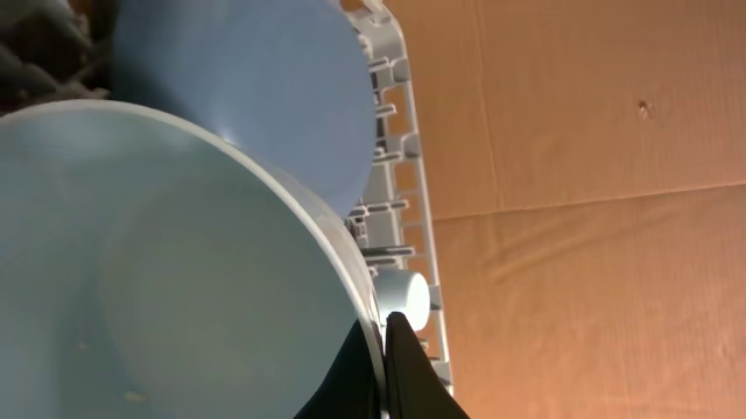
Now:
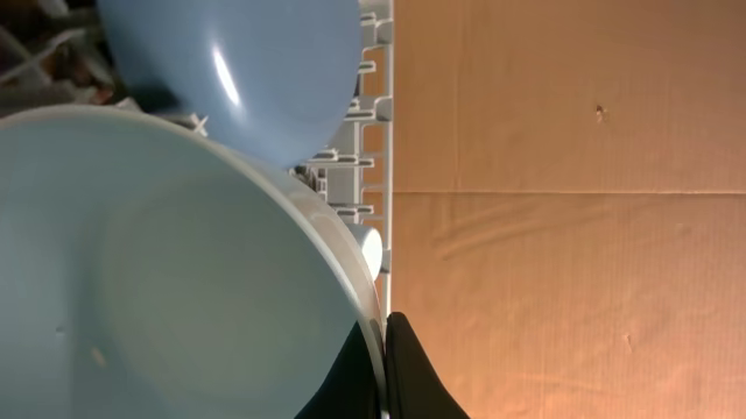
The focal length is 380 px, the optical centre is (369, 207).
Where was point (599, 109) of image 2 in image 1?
[643, 105]
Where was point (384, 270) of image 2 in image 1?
[434, 307]
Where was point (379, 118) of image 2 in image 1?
[408, 155]
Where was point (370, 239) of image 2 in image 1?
[415, 285]
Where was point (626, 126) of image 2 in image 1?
[677, 118]
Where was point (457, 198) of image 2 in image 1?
[501, 218]
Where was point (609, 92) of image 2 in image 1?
[650, 85]
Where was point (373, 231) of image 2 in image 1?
[418, 274]
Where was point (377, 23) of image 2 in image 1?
[391, 64]
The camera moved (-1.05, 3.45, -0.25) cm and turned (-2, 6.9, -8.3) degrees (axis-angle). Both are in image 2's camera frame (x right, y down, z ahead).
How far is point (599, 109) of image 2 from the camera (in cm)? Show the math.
Match in image 1: (643, 105)
Lens distortion: small
Corrected for the turn = (643, 105) rotated by (2, -6.9, 8.3) degrees = (592, 134)
Shift in y = 134 - 109 = 25 px
Pixels from centre = 134 - 207 = -73 px
Depth = (focal length * move down - pixels from centre * move ahead) / shift = (380 * 3.45 - (-73) * (-0.25)) / 25 = (1311 - 18.25) / 25 = 1292.75 / 25 = 51.7 cm
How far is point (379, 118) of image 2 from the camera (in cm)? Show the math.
Match in image 1: (408, 155)
Lens distortion: small
Corrected for the turn = (408, 155) rotated by (2, -6.9, 8.3) degrees = (370, 145)
Shift in y = 145 - 118 = 27 px
Pixels from centre = 145 - 207 = -62 px
Depth = (focal length * move down - pixels from centre * move ahead) / shift = (380 * 3.45 - (-62) * (-0.25)) / 27 = (1311 - 15.5) / 27 = 1295.5 / 27 = 48.0 cm
